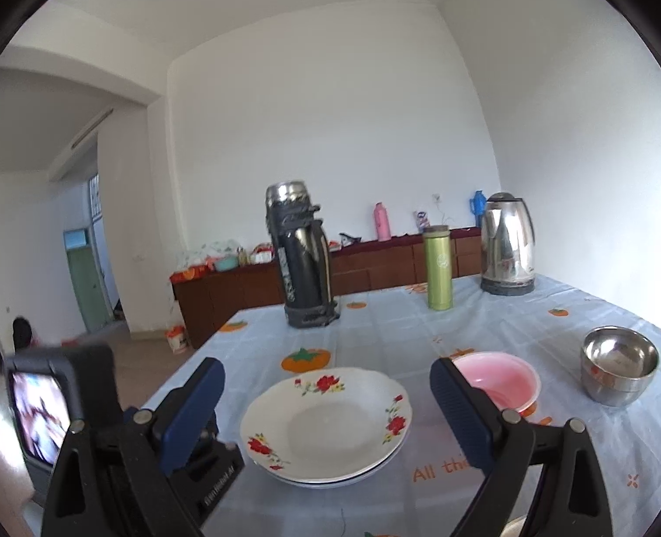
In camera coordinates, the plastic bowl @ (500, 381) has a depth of 9.7 inches.
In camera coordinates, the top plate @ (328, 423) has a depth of 10.4 inches.
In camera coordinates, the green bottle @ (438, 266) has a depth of 21.6 inches.
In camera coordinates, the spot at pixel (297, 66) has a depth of 92.4 inches.
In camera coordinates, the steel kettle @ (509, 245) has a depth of 21.5 inches.
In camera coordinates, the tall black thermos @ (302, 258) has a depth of 22.9 inches.
